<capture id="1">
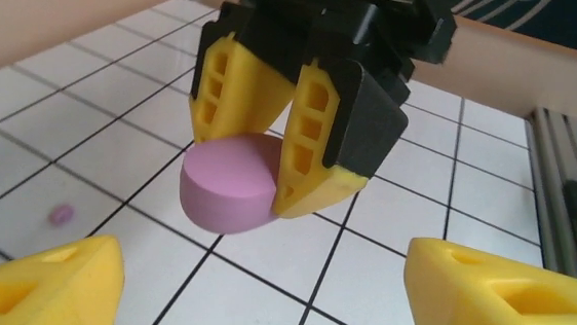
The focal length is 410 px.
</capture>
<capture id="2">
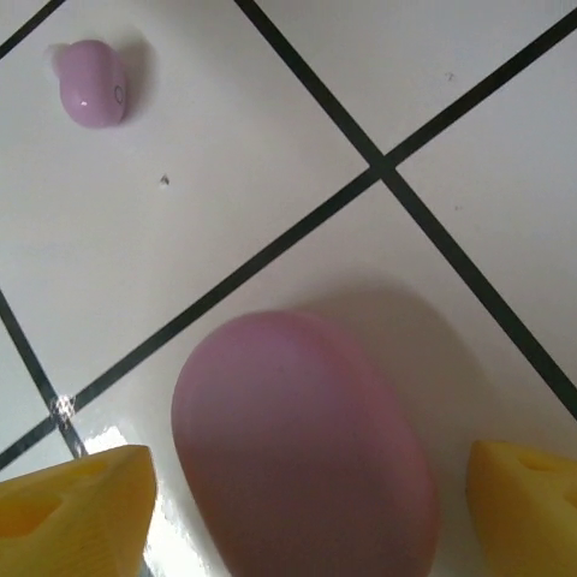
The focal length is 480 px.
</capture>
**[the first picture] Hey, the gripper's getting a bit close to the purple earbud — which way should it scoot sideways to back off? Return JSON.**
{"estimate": "right"}

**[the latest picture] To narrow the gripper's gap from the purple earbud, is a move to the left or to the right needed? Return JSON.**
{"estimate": "left"}

